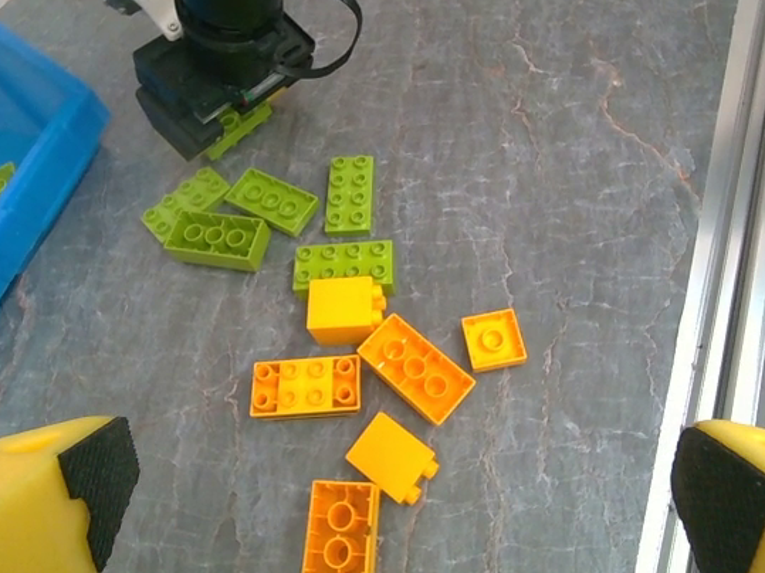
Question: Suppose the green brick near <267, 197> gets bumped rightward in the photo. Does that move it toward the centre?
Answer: yes

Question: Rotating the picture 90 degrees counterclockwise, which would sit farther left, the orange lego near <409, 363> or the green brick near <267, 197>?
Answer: the green brick

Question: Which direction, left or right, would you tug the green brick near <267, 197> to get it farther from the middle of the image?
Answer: left

